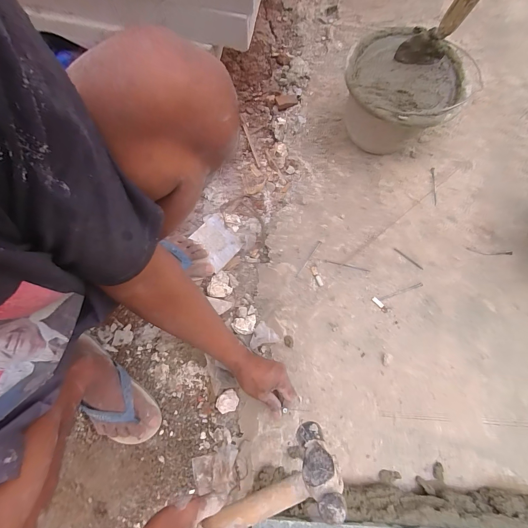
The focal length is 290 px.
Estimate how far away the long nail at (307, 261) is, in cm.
65.0
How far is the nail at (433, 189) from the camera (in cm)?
70.7
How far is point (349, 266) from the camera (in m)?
0.654
